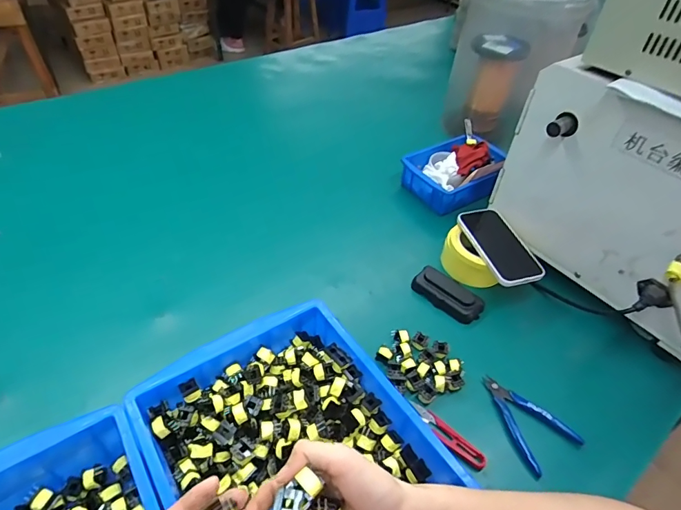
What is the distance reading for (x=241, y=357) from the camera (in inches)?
19.02

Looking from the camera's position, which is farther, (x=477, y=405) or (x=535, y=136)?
(x=535, y=136)

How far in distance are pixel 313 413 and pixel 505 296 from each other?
13.98 inches

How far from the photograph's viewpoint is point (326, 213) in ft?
2.50

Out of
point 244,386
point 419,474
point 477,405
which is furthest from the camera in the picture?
point 477,405

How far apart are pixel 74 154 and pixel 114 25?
1.85 metres

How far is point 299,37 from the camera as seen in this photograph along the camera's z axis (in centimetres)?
244.0

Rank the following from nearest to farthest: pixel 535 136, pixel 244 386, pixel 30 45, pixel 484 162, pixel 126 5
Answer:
pixel 244 386, pixel 535 136, pixel 484 162, pixel 30 45, pixel 126 5

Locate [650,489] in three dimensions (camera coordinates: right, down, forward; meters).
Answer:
(1.020, 0.773, 1.395)

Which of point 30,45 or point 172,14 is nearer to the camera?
point 30,45

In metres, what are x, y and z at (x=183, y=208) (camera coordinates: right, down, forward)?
(-0.294, -0.088, 0.798)

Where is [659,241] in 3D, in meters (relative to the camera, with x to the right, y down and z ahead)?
(0.390, -0.016, 0.519)

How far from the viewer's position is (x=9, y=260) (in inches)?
26.01

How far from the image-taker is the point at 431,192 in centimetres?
75.8

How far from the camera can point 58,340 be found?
0.65 metres

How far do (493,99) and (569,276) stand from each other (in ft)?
1.36

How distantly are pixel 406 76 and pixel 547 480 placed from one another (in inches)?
36.92

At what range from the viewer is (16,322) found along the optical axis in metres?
0.63

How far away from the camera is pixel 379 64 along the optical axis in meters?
1.10

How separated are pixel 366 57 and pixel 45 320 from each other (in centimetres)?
91.8

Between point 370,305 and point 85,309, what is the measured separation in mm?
464

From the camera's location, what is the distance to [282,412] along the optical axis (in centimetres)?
43.7
